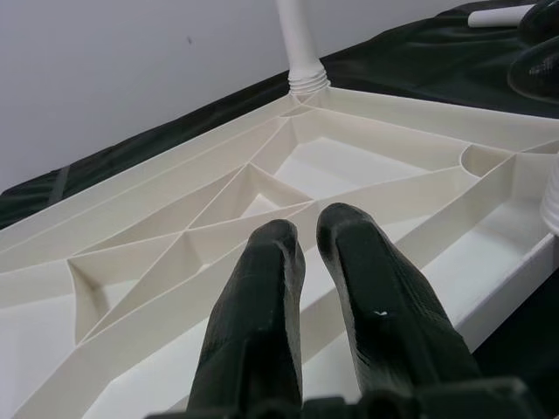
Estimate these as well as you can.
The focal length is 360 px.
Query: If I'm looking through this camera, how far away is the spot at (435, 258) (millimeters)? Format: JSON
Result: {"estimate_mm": 193}
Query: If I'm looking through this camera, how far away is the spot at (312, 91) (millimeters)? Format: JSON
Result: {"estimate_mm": 409}
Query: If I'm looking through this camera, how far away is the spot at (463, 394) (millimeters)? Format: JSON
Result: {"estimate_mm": 55}
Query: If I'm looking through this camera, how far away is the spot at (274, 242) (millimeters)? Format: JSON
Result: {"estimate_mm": 81}
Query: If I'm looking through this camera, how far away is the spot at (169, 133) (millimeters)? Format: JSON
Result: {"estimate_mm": 616}
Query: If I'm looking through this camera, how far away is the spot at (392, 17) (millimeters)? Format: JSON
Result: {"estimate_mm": 791}
